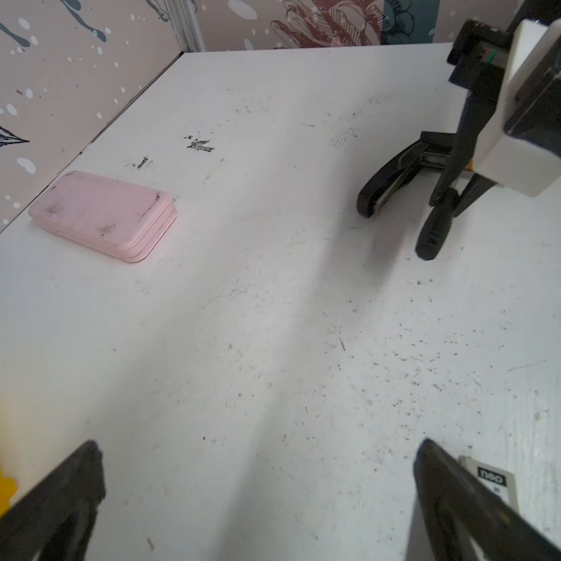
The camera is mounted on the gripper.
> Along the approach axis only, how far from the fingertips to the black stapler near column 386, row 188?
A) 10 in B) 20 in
A) 10 in
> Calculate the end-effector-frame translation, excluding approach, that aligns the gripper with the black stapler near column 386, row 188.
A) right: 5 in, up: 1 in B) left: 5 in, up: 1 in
A) right: 5 in, up: 1 in
